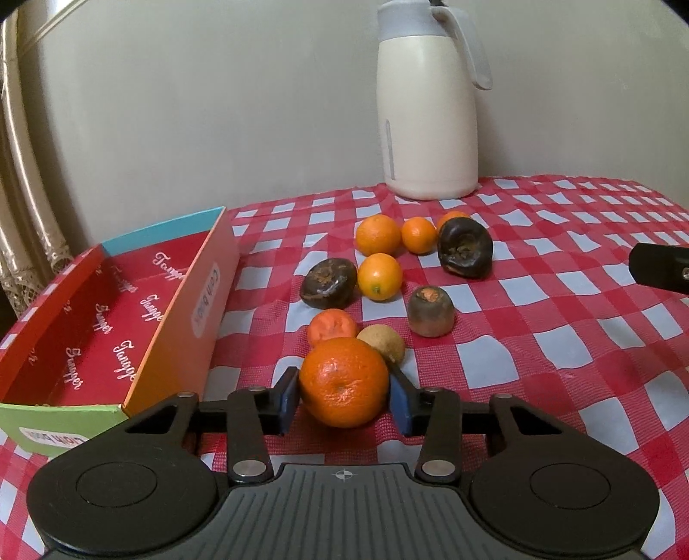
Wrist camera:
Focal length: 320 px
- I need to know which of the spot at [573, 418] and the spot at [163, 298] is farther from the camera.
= spot at [163, 298]
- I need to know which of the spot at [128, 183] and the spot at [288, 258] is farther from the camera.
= spot at [128, 183]
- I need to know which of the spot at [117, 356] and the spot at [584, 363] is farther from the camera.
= spot at [117, 356]
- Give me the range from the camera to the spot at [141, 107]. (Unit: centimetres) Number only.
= 39.8
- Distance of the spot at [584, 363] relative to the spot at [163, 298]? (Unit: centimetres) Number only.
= 33.5
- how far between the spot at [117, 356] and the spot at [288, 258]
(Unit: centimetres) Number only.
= 17.9
